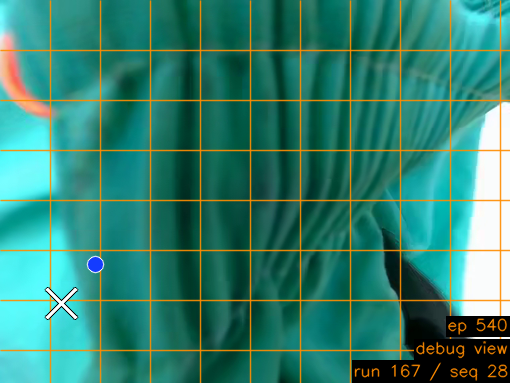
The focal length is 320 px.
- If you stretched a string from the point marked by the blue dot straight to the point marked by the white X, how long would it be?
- roughly 3 centimetres
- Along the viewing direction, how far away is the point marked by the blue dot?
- roughly 7 centimetres
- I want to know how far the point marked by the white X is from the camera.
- roughly 8 centimetres
